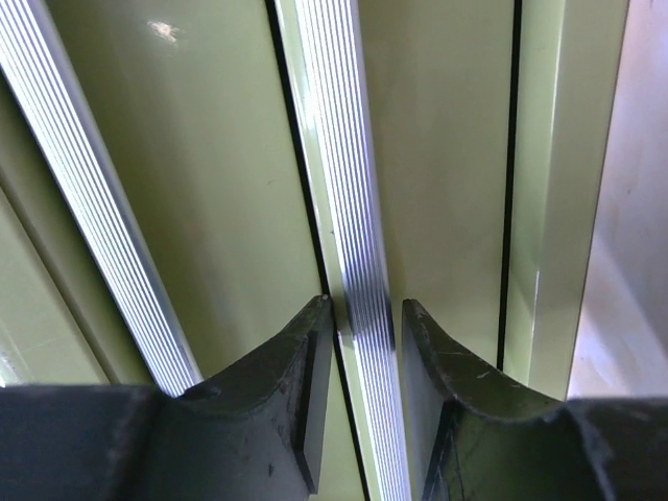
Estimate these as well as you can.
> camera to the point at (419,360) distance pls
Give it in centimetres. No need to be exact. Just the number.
10
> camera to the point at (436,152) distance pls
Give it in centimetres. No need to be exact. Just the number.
12
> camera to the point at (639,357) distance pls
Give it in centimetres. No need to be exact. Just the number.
12
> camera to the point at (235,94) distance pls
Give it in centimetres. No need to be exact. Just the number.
11
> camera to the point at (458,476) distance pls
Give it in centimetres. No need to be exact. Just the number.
6
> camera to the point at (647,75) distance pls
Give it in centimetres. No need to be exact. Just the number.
10
